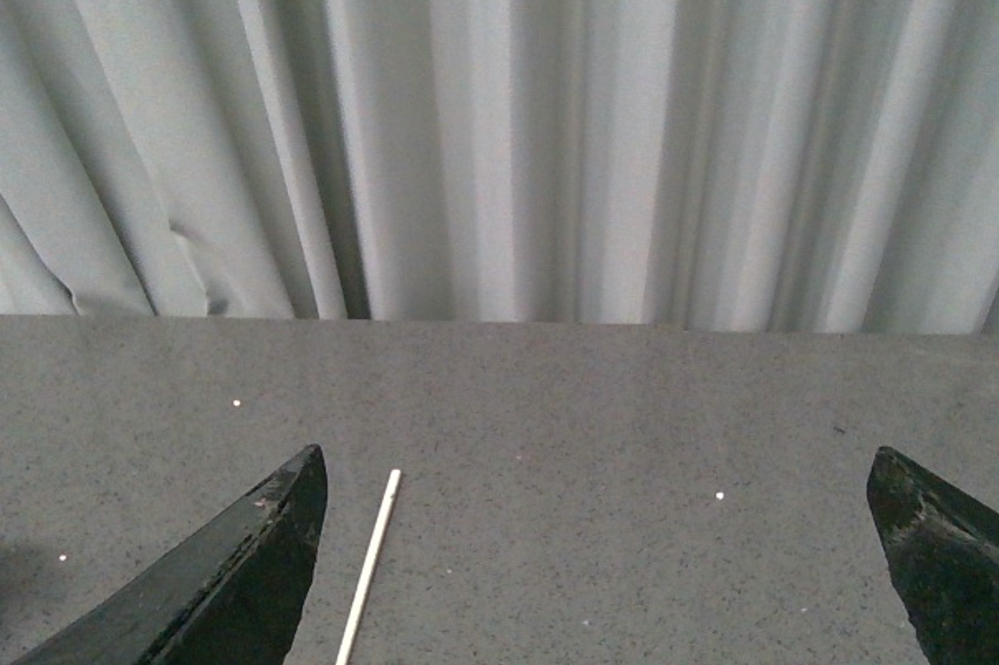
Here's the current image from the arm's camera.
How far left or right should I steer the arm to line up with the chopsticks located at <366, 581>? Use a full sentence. Centering the tool tip on the chopsticks located at <366, 581> calls for a sideways translation of 11.2 centimeters to the left.
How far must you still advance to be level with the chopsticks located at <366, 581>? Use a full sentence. In the pointing direction, the distance still to close between the jaws and the chopsticks located at <366, 581> is 19.7 centimeters.
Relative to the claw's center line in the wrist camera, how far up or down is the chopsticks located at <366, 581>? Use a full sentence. To bring the jaws onto the chopsticks located at <366, 581> vertically in the wrist view, the gripper should travel 28.2 centimeters down.
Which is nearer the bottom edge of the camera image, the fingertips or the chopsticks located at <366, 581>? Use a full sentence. The chopsticks located at <366, 581> is closer to the bottom edge than the fingertips.
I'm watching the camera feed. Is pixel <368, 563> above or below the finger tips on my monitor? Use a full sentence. In the picture, pixel <368, 563> is below the finger tips.
